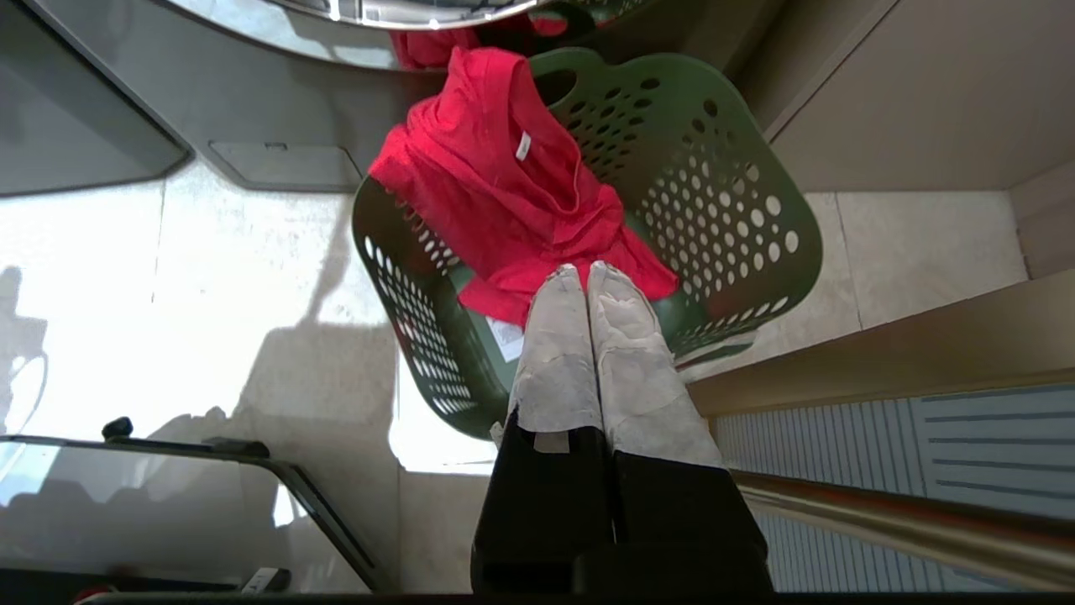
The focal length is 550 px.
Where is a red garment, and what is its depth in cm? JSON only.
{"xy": [524, 213], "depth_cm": 57.1}
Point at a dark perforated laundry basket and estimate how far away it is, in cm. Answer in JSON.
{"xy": [655, 114], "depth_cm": 60.1}
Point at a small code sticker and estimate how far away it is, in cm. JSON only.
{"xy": [506, 330], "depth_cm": 76.3}
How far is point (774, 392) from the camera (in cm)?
47.4
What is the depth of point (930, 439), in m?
0.314
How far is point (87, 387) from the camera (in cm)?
71.9
